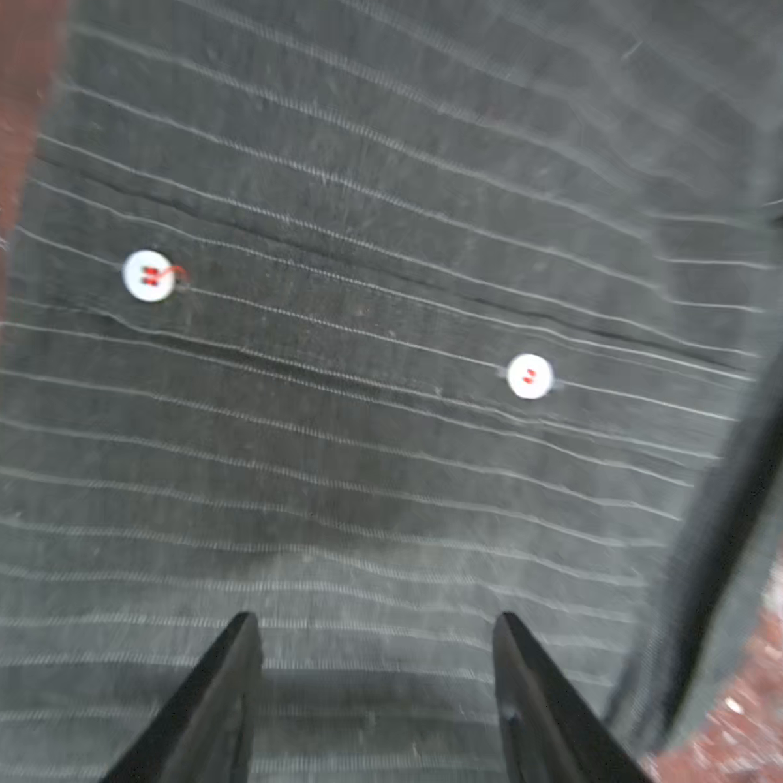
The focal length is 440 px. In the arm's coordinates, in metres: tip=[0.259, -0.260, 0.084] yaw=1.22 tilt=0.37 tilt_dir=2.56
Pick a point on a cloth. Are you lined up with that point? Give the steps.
Cloth: at (439, 188)
Going straight down, the gripper lands at: (361, 557)
Error right in the picture: about 0.021 m
Error up in the picture: about 0.098 m
Picture right, in the arm's axes = (cos(yaw), sin(yaw)) = (cos(1.22), sin(1.22)) = (0.344, 0.939)
Picture up, in the arm's axes = (-sin(yaw), cos(yaw)) = (-0.939, 0.344)
Move = error right * picture right + error up * picture up = 0.021 * (0.344, 0.939) + 0.098 * (-0.939, 0.344) = (-0.085, 0.053) m
New position = tip + move = (0.259, -0.260) + (-0.085, 0.053) = (0.174, -0.207) m
Length of the move = sqrt((-0.085)^2 + 0.053^2) = 0.100 m
Lined up (within 0.02 m)? 0.100 >= 0.02, so no
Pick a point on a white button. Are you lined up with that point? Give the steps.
White button: at (147, 267)
Going straight down, the gripper lands at: (361, 557)
Error right in the picture: about -0.055 m
Error up in the picture: about 0.078 m
Picture right, in the arm's axes = (cos(yaw), sin(yaw)) = (cos(1.22), sin(1.22)) = (0.344, 0.939)
Picture up, in the arm's axes = (-sin(yaw), cos(yaw)) = (-0.939, 0.344)
Move = error right * picture right + error up * picture up = -0.055 * (0.344, 0.939) + 0.078 * (-0.939, 0.344) = (-0.092, -0.025) m
New position = tip + move = (0.259, -0.260) + (-0.092, -0.025) = (0.167, -0.285) m
Length of the move = sqrt((-0.092)^2 + (-0.025)^2) = 0.095 m
Lined up (within 0.02 m)? 0.095 >= 0.02, so no
